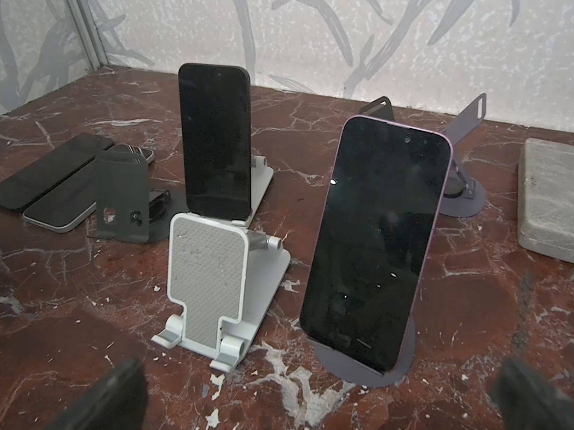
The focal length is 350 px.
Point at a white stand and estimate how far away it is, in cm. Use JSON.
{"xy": [230, 262], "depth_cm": 24.9}
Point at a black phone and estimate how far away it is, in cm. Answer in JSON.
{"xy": [393, 160], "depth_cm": 21.9}
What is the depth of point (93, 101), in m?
0.631
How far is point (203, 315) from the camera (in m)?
0.263
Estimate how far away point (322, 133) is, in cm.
53.1
